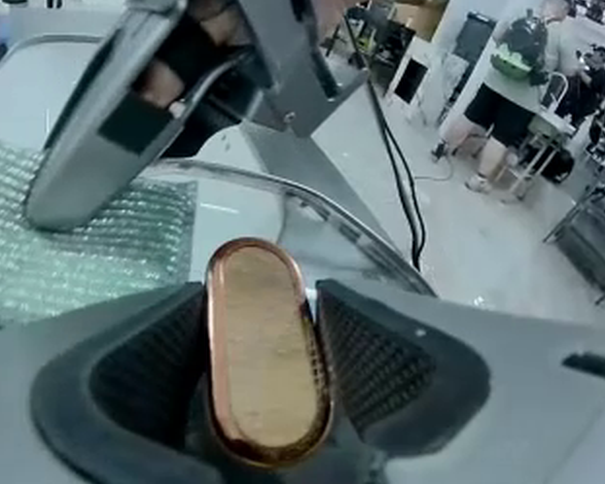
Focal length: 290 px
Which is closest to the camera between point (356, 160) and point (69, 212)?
It looks like point (69, 212) is nearer.
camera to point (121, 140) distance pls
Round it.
Roughly 9 centimetres from the viewpoint.
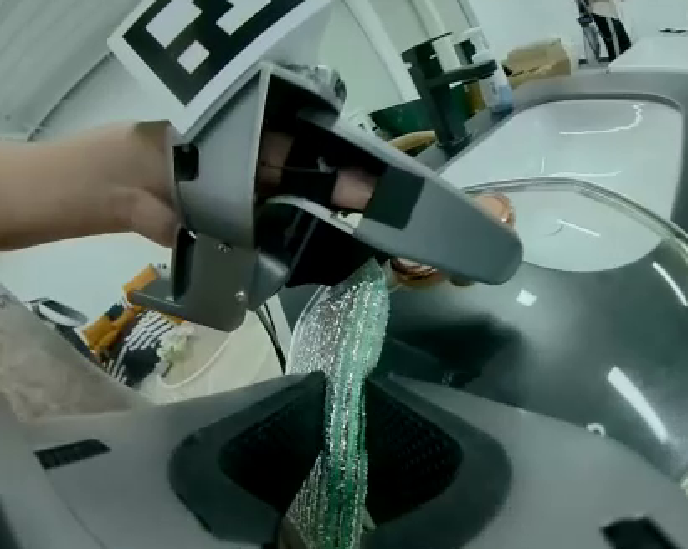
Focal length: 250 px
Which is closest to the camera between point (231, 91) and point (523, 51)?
It looks like point (231, 91) is nearer.
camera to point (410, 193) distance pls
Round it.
Roughly 10 centimetres from the viewpoint.
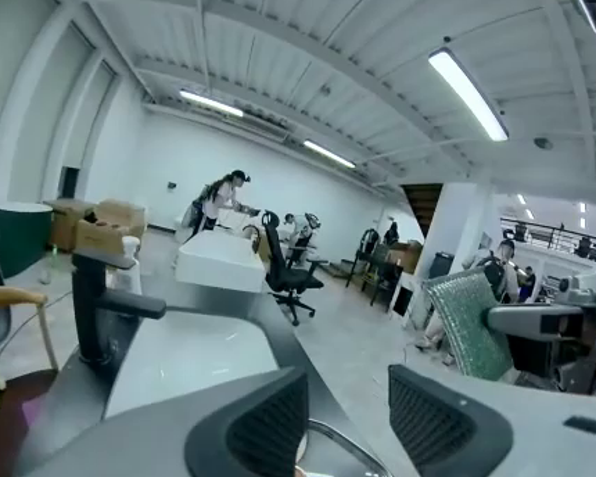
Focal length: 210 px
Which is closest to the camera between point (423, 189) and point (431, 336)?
It looks like point (431, 336) is nearer.
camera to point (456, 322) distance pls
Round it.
Roughly 15 centimetres from the viewpoint.
